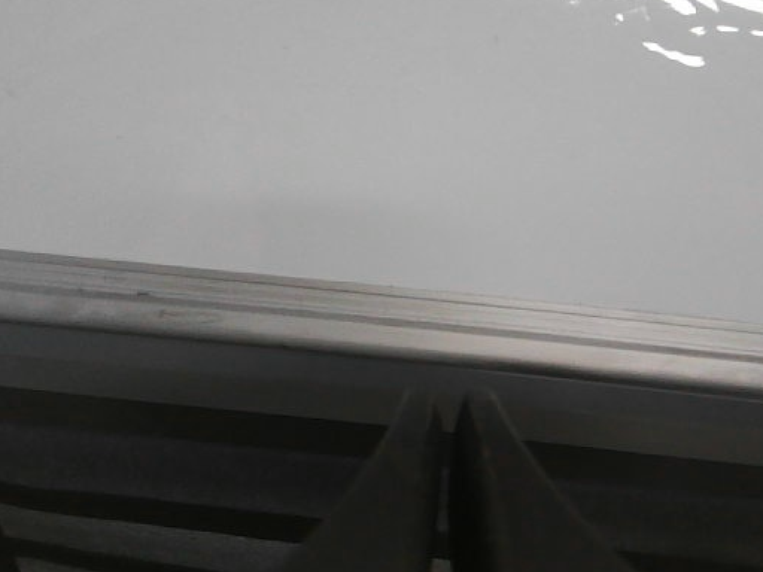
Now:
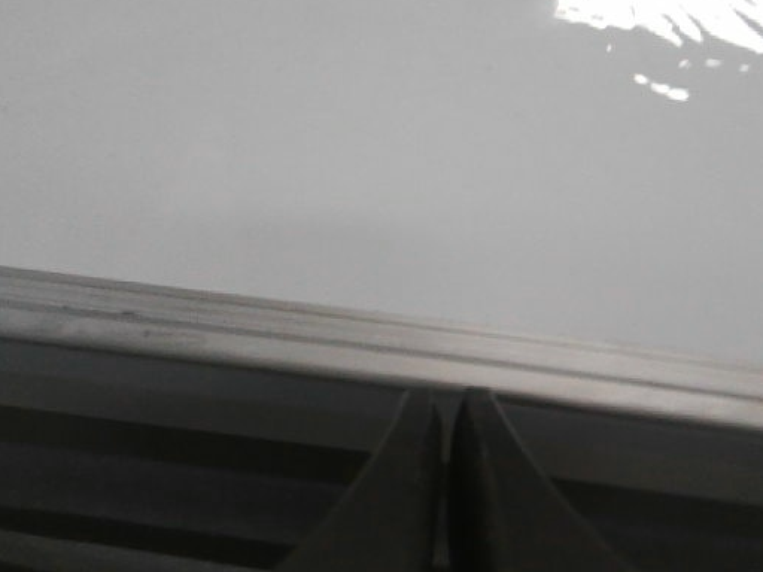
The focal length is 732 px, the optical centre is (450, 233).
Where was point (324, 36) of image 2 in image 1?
[332, 13]
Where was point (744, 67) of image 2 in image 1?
[759, 32]
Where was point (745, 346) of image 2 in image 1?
out of view
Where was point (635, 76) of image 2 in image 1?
[647, 45]
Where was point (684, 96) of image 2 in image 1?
[698, 63]
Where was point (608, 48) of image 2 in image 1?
[619, 17]
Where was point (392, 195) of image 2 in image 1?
[404, 171]
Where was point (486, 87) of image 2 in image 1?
[497, 59]
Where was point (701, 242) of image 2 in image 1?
[718, 210]
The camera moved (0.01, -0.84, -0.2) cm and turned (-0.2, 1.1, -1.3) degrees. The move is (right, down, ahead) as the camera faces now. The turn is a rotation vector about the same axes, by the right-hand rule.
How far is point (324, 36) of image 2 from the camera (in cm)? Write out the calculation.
In image 1: (332, 13)
Lens distortion: small
Corrected for the turn = (332, 13) rotated by (0.2, -1.1, 1.3) degrees = (322, 7)
Shift in y = 7 - 36 = -29 px
Pixels from centre = 7 - 233 = -226 px
Depth = (focal length × move down - pixels from centre × move ahead) / shift = (732 × (-0.84) - (-226) × (-0.2)) / (-29) = (-614.88 - 45.2) / (-29) = -660.08 / (-29) = 22.8 cm
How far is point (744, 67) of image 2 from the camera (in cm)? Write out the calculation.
In image 1: (759, 32)
Lens distortion: small
Corrected for the turn = (759, 32) rotated by (0.2, -1.1, 1.3) degrees = (747, 38)
Shift in y = 38 - 67 = -29 px
Pixels from centre = 38 - 233 = -195 px
Depth = (focal length × move down - pixels from centre × move ahead) / shift = (732 × (-0.84) - (-195) × (-0.2)) / (-29) = (-614.88 - 39) / (-29) = -653.88 / (-29) = 22.5 cm
